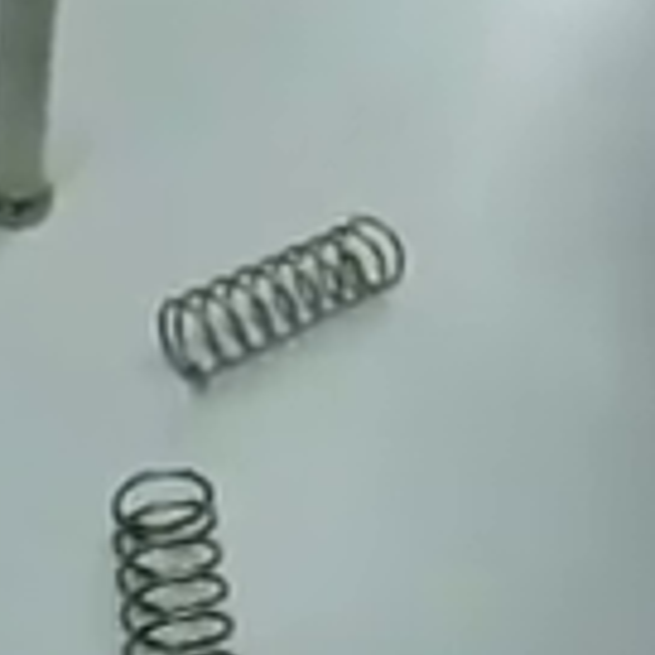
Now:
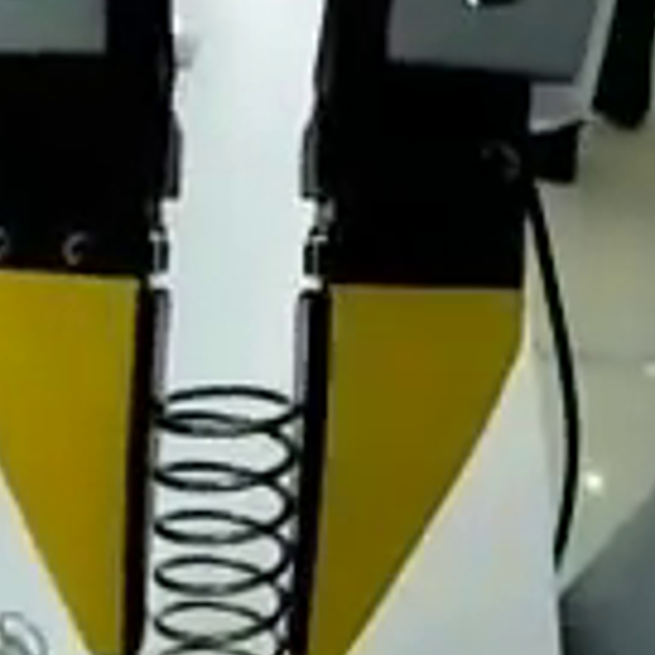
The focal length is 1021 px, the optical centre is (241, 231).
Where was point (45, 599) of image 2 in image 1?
[375, 225]
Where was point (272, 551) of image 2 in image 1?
moved
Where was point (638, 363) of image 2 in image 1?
out of view
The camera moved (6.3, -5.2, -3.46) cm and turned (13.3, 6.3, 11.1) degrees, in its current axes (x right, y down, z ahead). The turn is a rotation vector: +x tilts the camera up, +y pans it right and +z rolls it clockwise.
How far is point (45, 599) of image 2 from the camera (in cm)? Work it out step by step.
Same point in image 1: (375, 225)
Lens distortion: too large to triangulate
Depth by eye ≈ 26.2 cm
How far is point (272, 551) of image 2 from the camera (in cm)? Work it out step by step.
Same point in image 1: it moved, so can't triangulate
Depth by eye ≈ 10.9 cm
